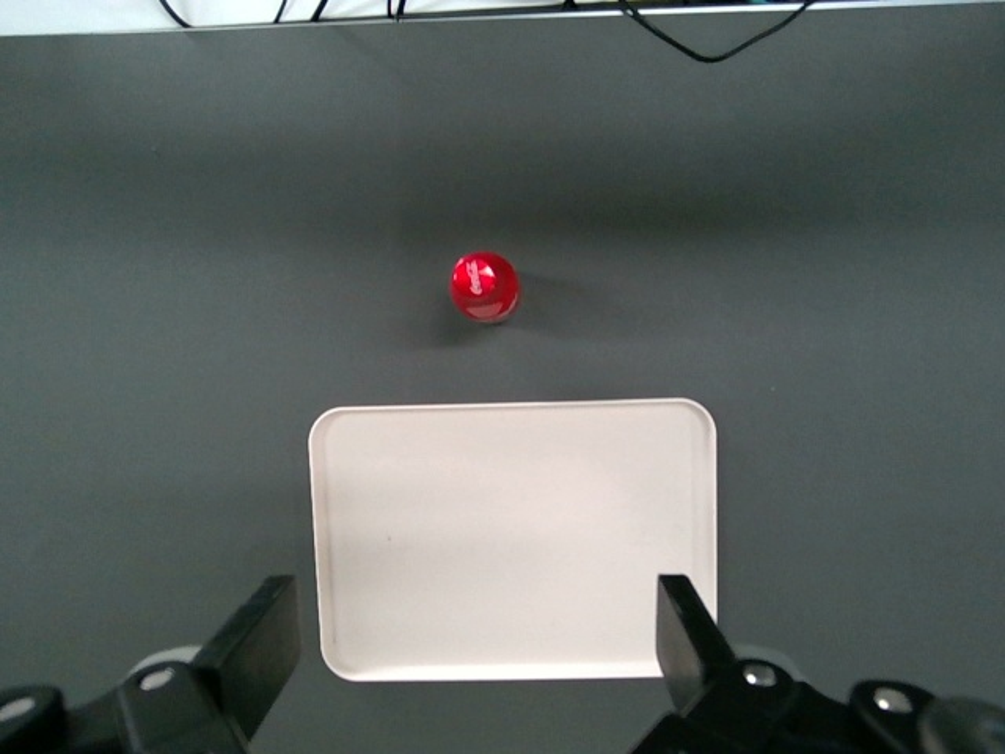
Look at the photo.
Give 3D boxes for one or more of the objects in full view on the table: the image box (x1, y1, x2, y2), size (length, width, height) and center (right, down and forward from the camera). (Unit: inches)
- red ball: [451, 251, 520, 324], [1.8, 1.7, 5.9], [-0.4, -2.6, 19.1] in

